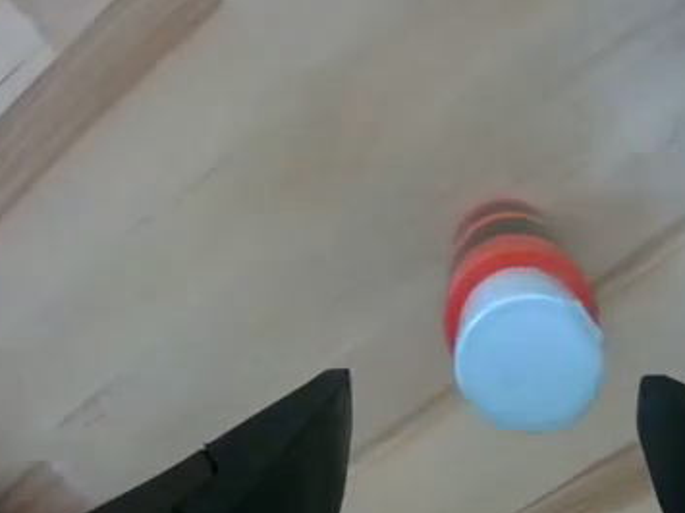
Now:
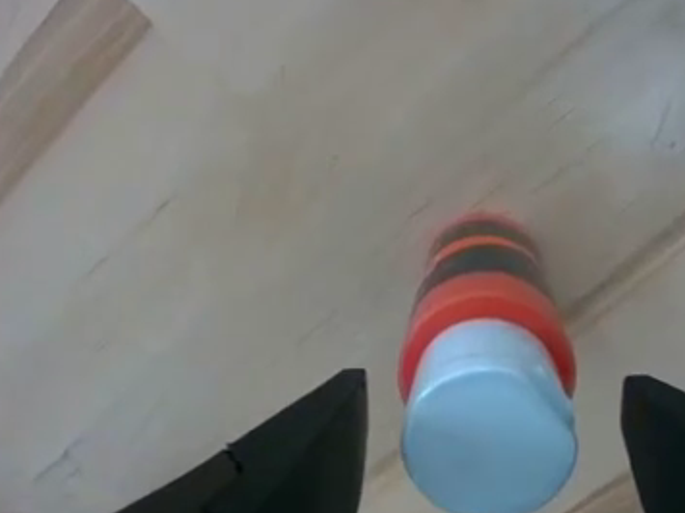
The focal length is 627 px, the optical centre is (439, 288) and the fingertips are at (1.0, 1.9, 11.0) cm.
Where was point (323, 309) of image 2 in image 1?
[353, 276]
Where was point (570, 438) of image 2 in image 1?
[599, 361]
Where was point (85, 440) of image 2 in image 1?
[111, 389]
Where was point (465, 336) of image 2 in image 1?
[506, 279]
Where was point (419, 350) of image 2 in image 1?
[462, 293]
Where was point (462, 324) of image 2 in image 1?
[502, 271]
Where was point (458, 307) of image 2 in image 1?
[497, 259]
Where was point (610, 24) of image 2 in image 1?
[634, 39]
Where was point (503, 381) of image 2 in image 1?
[545, 306]
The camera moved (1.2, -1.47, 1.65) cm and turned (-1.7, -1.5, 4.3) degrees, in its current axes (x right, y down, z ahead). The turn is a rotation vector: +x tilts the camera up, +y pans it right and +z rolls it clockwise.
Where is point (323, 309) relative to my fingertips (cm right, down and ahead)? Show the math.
In image 1: (353, 276)
Lens distortion: small
Corrected for the turn = (353, 276) rotated by (1.7, 1.5, -4.3) degrees = (368, 263)
Shift in y = 263 - 309 = -46 px
Pixels from centre = 263 - 288 = -25 px
Depth = (focal length * move down - pixels from centre * move ahead) / shift = (627 * (-1.47) - (-25) * 1.65) / (-46) = (-921.69 - (-41.25)) / (-46) = -880.44 / (-46) = 19.1 cm
Right of the camera = (x - centre x) * depth / focal length = (323 - 439) * 19.1 / 627 = -3.5 cm
Down from the camera = (y - centre y) * depth / focal length = (309 - 288) * 19.1 / 627 = 0.6 cm
From the fingertips = (right, down, depth) - fingertips = (-3.5, 0.6, 19.1) - (1.0, 1.9, 11.0) = (-4.5, -1.3, 8.1) cm
If I closed now, would that point be between the fingertips? no
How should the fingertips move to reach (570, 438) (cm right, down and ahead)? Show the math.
In image 1: (599, 361)
Lens distortion: small
Corrected for the turn = (599, 361) rotated by (1.7, 1.5, -4.3) degrees = (620, 330)
Shift in y = 330 - 438 = -108 px
Pixels from centre = 330 - 288 = 42 px
Depth = (focal length * move down - pixels from centre * move ahead) / shift = (627 * (-1.47) - 42 * 1.65) / (-108) = (-921.69 - 69.3) / (-108) = -990.99 / (-108) = 9.2 cm
Right of the camera = (x - centre x) * depth / focal length = (570 - 439) * 9.2 / 627 = 1.9 cm
Down from the camera = (y - centre y) * depth / focal length = (438 - 288) * 9.2 / 627 = 2.2 cm
From the fingertips = (right, down, depth) - fingertips = (1.9, 2.2, 9.2) - (1.0, 1.9, 11.0) = (0.9, 0.3, -1.8) cm
If I closed now, would that point be between the fingertips? yes
